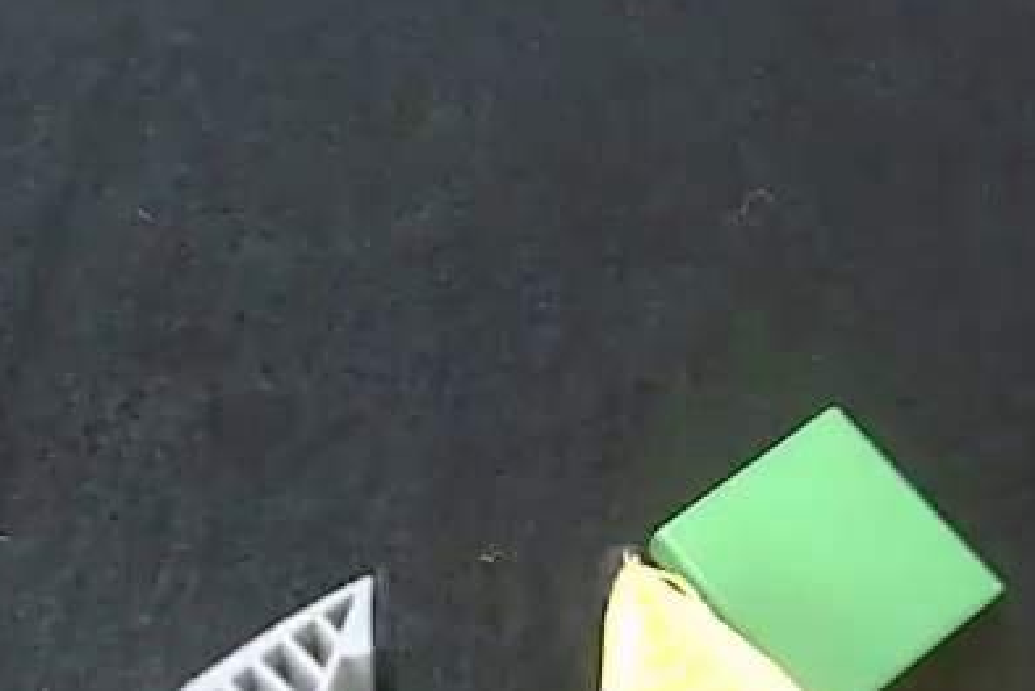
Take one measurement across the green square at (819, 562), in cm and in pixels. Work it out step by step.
Real span: about 3.4 cm
Endpoints: (736, 473), (914, 663)
Apparent span = sqrt((914 - 736)^2 + (663 - 473)^2) = 260 px
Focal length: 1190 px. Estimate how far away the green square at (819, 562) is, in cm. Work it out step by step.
Depth = focal length * real span / apparent span = 1190 * 3.4 / 260 = 15.6 cm
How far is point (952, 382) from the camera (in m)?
0.183
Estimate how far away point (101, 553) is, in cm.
17.3
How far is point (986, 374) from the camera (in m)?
0.183
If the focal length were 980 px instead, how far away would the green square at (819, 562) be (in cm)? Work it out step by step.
Depth = focal length * real span / apparent span = 980 * 3.4 / 260 = 12.8 cm
